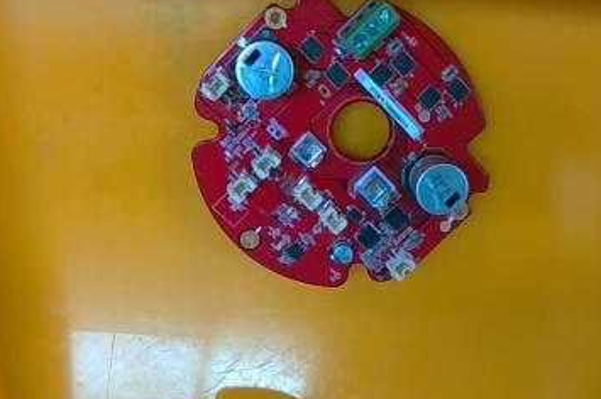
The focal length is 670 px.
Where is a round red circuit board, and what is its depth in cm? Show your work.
Position in the image: (280, 180)
Edge pixels: (236, 242), (439, 39)
Apparent span = sqrt((439 - 236)^2 + (242 - 39)^2) = 287 px
True span: about 9.1 cm
Depth = focal length * true span / apparent span = 670 * 9.1 / 287 = 21.2 cm
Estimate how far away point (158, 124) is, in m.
0.217
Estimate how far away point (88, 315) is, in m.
0.248
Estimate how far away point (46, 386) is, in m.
0.263
